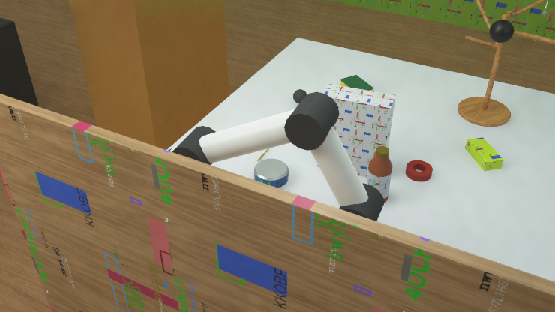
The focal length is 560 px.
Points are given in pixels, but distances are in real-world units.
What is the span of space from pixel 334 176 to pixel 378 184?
1.063ft

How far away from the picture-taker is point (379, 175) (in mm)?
1265

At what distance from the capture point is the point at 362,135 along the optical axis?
52.25 inches

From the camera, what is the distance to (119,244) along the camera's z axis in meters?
0.969

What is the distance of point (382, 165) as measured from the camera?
4.119 feet

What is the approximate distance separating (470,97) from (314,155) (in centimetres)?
88.7

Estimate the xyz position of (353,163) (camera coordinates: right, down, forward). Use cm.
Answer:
(18.9, 1.9, 138.4)

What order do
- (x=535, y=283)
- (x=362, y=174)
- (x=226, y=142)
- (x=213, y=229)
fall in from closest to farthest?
(x=535, y=283) → (x=213, y=229) → (x=226, y=142) → (x=362, y=174)

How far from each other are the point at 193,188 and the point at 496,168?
3.030 ft

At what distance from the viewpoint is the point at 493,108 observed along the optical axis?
163.2cm

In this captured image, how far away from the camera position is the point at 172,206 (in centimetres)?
83.4

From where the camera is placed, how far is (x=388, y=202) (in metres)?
1.319

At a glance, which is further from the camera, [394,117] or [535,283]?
[394,117]

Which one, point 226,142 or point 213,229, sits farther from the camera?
point 226,142

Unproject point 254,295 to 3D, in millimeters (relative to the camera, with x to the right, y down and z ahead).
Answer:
(-35, 214, 858)

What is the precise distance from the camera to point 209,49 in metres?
2.551

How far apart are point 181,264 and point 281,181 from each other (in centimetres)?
48.4

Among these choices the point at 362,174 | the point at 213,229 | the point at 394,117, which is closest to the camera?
the point at 213,229

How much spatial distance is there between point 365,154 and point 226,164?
0.357m

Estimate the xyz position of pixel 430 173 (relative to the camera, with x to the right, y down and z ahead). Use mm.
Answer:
(379, 43, 1379)

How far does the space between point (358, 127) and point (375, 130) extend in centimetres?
3.9

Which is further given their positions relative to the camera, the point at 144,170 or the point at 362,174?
the point at 362,174

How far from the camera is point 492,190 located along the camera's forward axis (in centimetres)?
135.7
